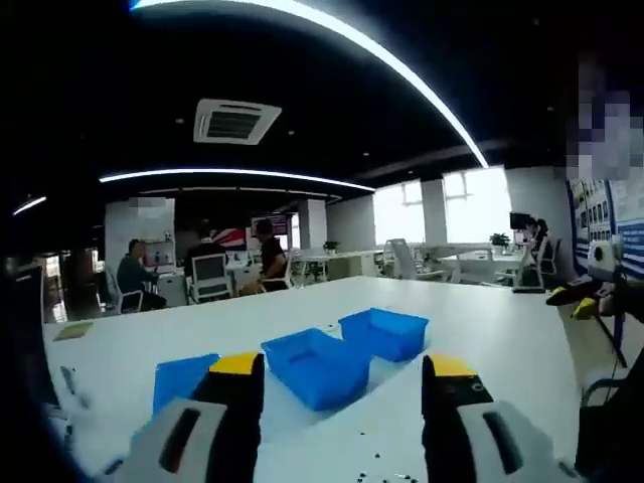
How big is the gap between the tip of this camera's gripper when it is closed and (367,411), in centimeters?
18.6

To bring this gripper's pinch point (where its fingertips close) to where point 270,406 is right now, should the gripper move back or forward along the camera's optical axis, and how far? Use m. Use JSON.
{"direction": "forward", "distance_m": 0.117}

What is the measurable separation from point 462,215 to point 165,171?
5.894 metres

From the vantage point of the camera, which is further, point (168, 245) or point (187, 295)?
point (168, 245)

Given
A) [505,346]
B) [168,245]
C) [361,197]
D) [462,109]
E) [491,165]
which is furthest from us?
[361,197]

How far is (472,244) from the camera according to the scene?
3955mm

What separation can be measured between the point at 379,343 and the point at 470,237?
4705mm

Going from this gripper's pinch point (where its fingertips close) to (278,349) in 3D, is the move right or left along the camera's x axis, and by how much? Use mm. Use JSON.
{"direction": "left", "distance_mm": 105}

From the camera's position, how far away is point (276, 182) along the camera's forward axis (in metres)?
4.451

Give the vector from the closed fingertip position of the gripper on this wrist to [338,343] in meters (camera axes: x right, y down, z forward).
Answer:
(0.005, 0.095, 0.232)

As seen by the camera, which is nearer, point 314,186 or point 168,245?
point 168,245

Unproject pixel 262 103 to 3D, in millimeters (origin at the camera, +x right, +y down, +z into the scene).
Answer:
(-770, -1625, 1627)

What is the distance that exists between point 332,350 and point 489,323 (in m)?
0.411

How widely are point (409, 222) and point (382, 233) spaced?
0.740m

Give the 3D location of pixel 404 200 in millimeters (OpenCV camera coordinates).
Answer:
(1655, -1505, 4930)

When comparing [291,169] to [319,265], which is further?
[319,265]

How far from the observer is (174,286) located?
2.224 metres

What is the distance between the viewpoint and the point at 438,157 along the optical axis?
134.46 inches

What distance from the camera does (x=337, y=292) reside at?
963 mm

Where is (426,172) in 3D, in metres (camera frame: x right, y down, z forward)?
(2.077, -2.076, 4.339)

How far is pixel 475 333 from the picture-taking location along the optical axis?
400mm

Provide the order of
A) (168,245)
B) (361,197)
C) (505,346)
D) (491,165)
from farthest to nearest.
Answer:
(361,197)
(491,165)
(168,245)
(505,346)

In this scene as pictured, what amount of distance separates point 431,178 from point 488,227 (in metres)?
1.791

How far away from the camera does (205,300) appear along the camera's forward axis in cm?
219.8

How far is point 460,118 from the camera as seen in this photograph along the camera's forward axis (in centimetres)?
211.6

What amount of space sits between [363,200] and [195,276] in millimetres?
4316

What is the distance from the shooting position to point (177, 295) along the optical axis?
7.360ft
